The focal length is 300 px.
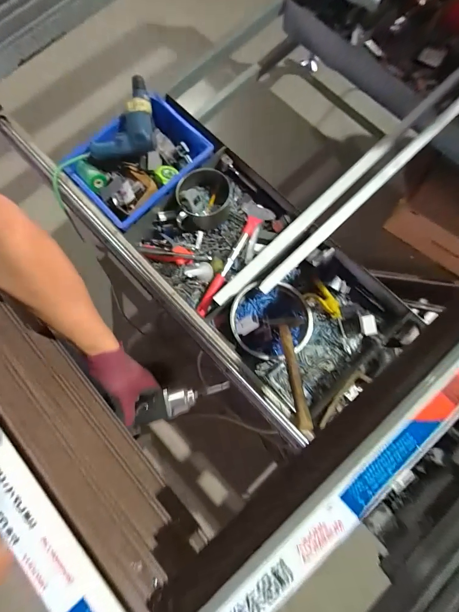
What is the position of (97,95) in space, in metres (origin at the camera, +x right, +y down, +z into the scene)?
(-0.712, -1.140, 1.610)

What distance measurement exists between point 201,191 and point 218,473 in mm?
1074

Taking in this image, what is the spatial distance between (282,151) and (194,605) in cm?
203.1

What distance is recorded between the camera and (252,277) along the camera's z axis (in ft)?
2.549

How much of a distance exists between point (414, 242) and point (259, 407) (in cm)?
112.0

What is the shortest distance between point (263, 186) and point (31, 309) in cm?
68.8

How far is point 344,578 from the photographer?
3.675 feet

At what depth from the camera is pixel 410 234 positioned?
1287 millimetres

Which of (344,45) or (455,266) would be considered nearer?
(344,45)

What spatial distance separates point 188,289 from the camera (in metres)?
0.839

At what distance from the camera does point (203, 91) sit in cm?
112.5

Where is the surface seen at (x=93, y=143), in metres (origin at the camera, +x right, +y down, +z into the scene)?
(-0.368, -0.440, 0.804)

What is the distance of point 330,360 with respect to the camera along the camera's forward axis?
81.5 cm

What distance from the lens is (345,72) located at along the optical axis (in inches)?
41.14

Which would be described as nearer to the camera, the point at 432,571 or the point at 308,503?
the point at 308,503

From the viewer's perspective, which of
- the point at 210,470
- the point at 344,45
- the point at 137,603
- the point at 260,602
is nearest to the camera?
the point at 260,602

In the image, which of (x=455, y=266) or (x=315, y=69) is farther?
(x=315, y=69)

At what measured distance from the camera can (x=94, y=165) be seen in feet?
2.745

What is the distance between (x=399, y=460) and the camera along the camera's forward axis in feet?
0.822

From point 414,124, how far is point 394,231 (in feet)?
1.677

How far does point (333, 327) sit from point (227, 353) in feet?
1.200

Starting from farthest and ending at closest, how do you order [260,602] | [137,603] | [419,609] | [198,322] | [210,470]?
[210,470] → [198,322] → [419,609] → [137,603] → [260,602]

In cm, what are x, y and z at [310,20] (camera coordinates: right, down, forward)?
(26.7, -94.6, 98.6)
